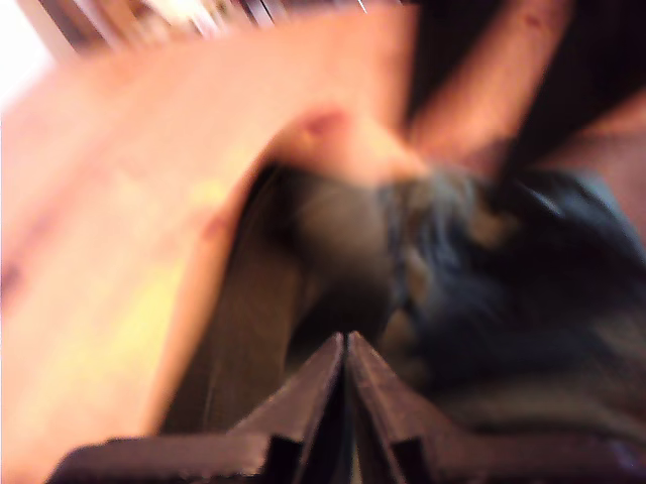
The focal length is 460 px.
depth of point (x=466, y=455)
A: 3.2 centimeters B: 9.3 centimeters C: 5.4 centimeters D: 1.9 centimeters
C
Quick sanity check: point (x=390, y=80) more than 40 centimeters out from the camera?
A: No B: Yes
A
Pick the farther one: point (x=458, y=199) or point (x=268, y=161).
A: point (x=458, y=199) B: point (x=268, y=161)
B
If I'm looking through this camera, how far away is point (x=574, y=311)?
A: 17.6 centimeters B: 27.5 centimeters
A
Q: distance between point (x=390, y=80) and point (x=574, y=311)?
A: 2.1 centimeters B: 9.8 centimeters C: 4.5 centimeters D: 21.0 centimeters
D
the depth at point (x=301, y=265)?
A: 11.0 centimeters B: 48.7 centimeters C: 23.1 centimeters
C
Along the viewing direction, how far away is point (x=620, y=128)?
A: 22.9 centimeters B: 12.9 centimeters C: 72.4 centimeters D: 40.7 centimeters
A
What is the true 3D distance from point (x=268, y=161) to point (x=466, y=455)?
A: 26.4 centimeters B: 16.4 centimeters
A
